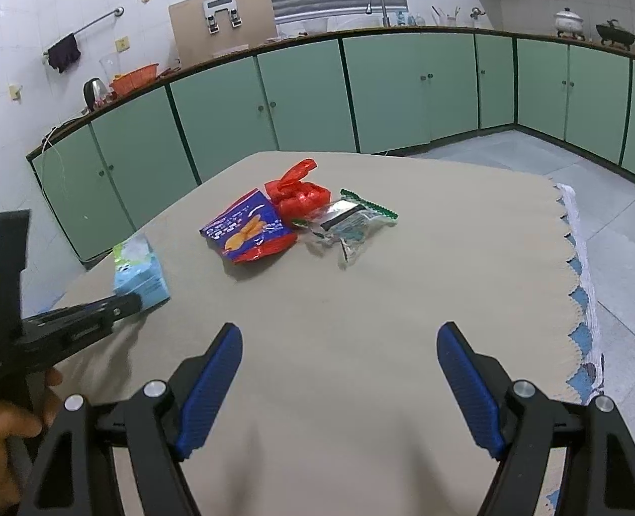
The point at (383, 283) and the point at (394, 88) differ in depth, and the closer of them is the point at (383, 283).
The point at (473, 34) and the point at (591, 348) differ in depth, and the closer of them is the point at (591, 348).
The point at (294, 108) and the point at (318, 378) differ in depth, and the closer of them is the point at (318, 378).
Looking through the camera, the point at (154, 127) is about 1.2 metres away.
